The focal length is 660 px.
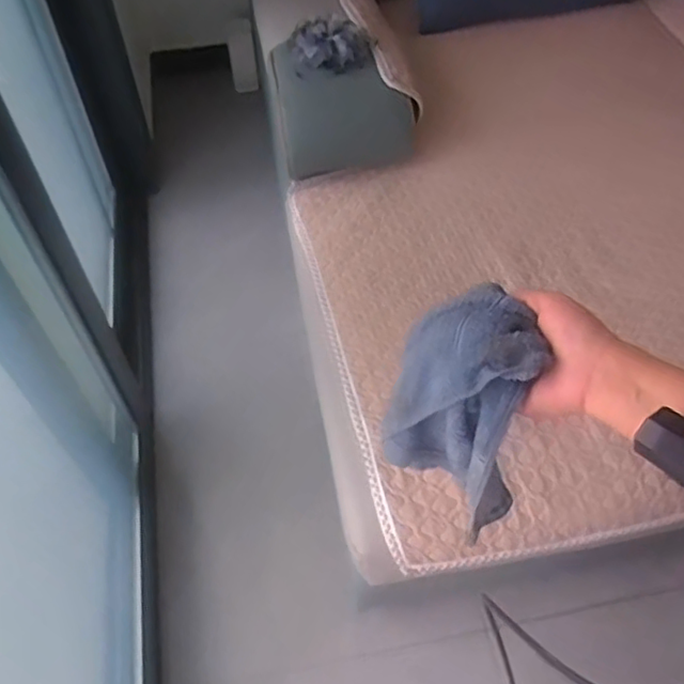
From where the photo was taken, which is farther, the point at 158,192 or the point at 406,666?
the point at 158,192

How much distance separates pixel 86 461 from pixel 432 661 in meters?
0.73

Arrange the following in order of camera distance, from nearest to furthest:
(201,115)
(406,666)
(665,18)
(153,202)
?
1. (406,666)
2. (665,18)
3. (153,202)
4. (201,115)

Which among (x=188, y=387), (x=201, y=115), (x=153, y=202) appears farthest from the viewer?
(x=201, y=115)

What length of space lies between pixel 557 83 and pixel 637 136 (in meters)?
0.23

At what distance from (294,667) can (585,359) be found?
1.01m

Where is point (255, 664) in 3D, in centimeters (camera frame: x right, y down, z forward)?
(-16.1, 60.3, 124.5)

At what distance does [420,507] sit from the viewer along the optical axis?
36.89 inches

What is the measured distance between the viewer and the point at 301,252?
4.104ft

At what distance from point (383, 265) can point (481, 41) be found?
777 mm

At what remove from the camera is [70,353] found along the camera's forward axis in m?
1.09

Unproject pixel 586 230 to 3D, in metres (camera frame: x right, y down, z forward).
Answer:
(0.451, -0.207, 1.228)

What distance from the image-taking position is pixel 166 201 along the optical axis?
2026 millimetres

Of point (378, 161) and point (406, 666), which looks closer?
point (406, 666)

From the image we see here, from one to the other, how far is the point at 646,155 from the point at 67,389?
1.18 metres

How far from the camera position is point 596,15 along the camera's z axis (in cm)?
169.2

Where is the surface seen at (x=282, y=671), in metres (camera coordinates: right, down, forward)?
(-0.111, 0.614, 1.240)

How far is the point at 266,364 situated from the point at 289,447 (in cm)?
20.3

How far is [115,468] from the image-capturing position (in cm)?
124.7

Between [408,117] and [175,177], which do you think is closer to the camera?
[408,117]

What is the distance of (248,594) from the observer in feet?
4.32

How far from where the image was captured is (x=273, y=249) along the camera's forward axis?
5.447ft

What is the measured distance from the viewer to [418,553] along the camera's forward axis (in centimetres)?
93.0
